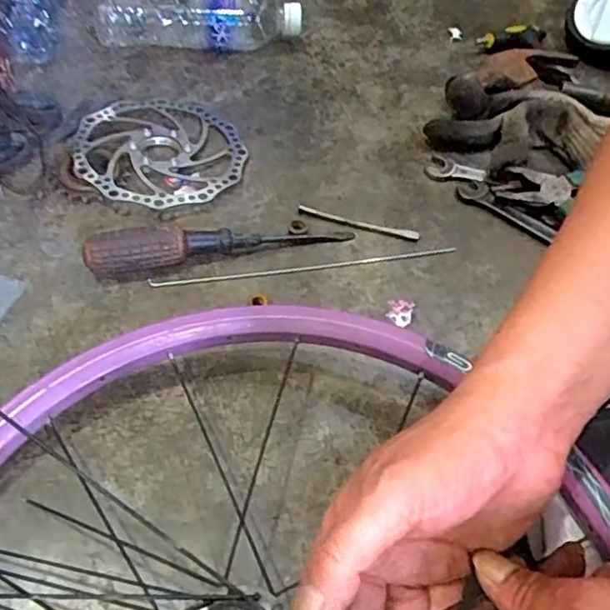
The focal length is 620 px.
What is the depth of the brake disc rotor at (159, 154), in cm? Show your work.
Edges: (71, 154), (249, 154)
Physical size: about 16.1 cm
Size in pixels = 249 - 71 = 178 px
Depth = focal length * physical size / size in pixels = 620 * 16.1 / 178 = 56.1 cm
